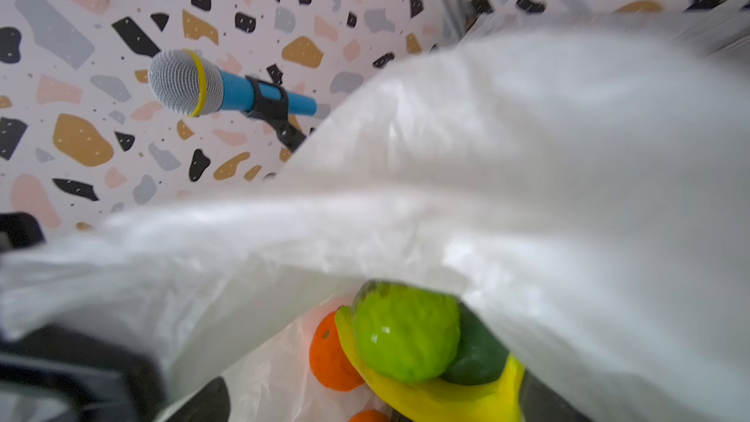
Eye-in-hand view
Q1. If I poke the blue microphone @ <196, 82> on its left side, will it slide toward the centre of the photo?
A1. yes

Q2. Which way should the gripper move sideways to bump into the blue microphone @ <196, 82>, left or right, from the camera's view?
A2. left

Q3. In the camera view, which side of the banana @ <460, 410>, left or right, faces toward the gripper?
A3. left

